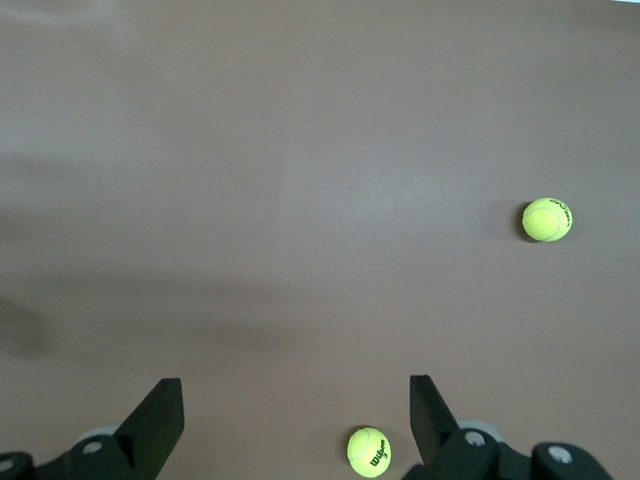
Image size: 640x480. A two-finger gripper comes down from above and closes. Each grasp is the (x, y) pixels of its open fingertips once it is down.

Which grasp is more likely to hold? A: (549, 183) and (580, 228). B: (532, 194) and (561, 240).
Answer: B

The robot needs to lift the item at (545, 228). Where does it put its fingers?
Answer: [[543, 192], [544, 247]]

